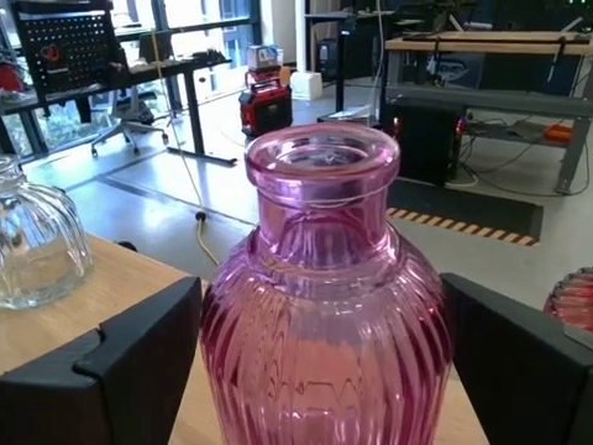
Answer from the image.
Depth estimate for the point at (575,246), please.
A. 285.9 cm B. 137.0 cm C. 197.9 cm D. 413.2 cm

C. 197.9 cm

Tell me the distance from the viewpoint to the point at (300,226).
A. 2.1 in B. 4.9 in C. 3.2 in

C. 3.2 in

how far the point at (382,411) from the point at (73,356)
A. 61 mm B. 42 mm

A. 61 mm

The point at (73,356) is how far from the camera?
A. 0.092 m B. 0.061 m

B. 0.061 m

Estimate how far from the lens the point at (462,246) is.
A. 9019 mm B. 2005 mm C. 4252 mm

B. 2005 mm

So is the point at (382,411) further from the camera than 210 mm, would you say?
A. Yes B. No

B. No

